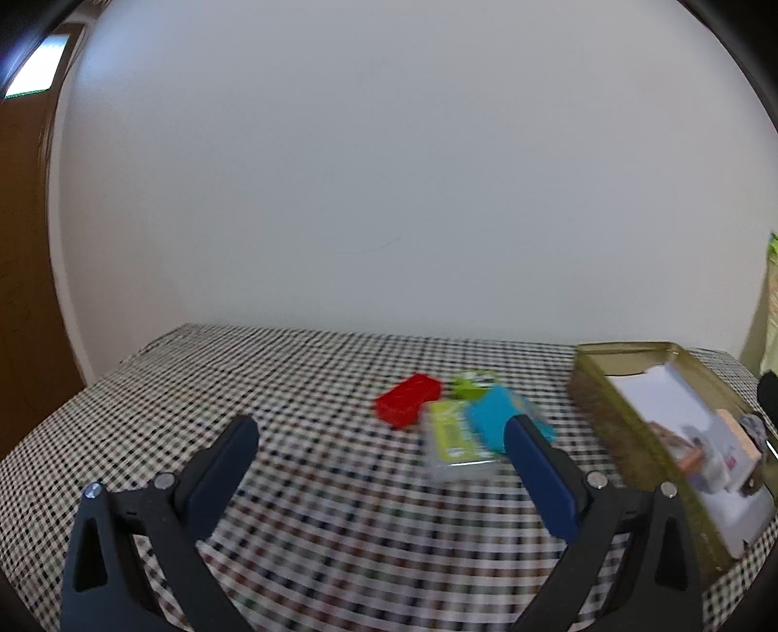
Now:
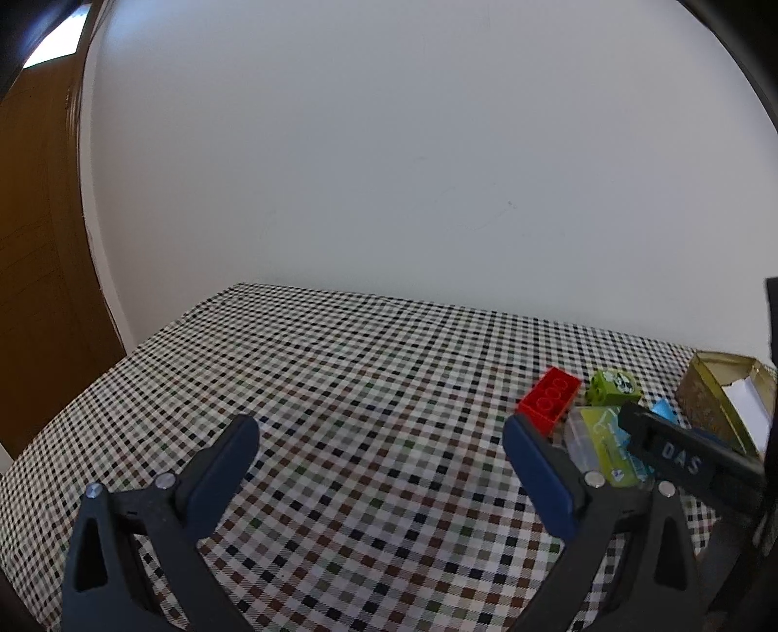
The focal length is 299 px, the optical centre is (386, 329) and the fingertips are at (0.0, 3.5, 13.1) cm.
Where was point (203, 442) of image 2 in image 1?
[177, 457]
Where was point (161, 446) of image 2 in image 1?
[141, 462]
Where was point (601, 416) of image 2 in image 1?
[450, 407]
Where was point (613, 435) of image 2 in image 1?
[459, 421]
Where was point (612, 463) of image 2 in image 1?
[453, 444]
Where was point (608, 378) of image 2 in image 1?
[467, 377]
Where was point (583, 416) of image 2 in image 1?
[433, 408]
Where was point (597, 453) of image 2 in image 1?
[441, 436]
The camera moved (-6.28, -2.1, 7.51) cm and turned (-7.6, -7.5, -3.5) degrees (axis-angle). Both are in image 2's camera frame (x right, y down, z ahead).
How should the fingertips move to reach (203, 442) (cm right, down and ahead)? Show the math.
In image 1: (177, 457)
Lens distortion: too large to triangulate
Depth ≈ 20.7 cm
Right of the camera ≈ -15.7 cm
Down from the camera ≈ 9.7 cm
Offset = (right, down, depth) - fingertips = (-15.7, 9.7, 20.7) - (0.0, 3.5, 13.1) = (-15.7, 6.2, 7.6) cm
Between the fingers? no
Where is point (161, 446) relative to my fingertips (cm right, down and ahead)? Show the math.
In image 1: (141, 462)
Lens distortion: too large to triangulate
Depth ≈ 19.5 cm
Right of the camera ≈ -20.1 cm
Down from the camera ≈ 10.5 cm
Offset = (right, down, depth) - fingertips = (-20.1, 10.5, 19.5) - (0.0, 3.5, 13.1) = (-20.1, 7.0, 6.4) cm
Between the fingers? no
